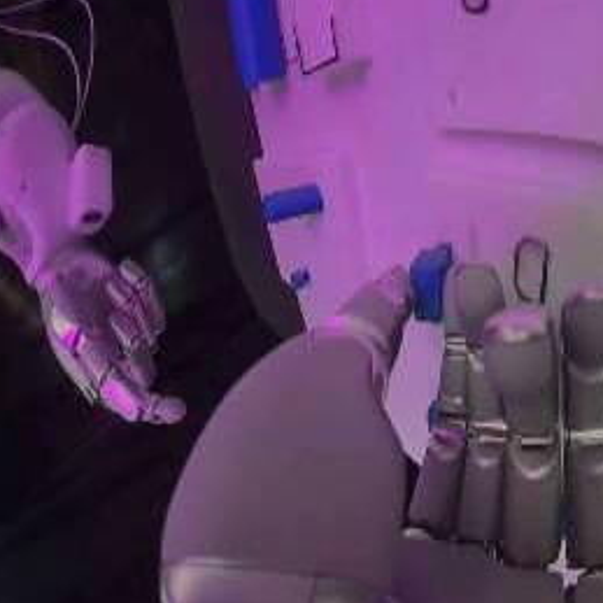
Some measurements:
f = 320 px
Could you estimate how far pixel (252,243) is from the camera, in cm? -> Approx. 46.1 cm.
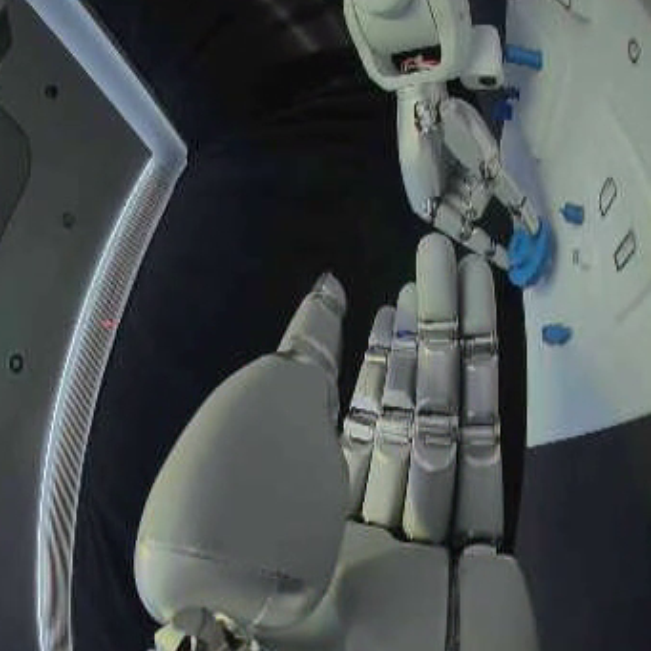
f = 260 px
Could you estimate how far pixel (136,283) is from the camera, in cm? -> Approx. 121.6 cm.
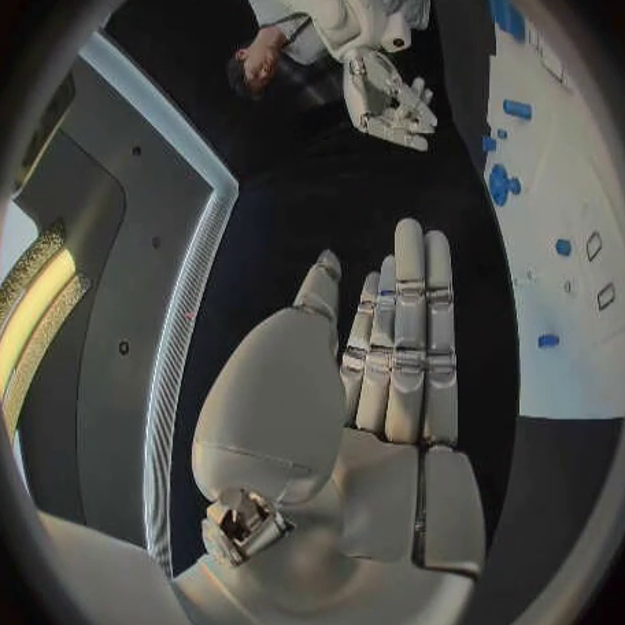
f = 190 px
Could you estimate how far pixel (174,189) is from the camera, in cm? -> Approx. 114.9 cm.
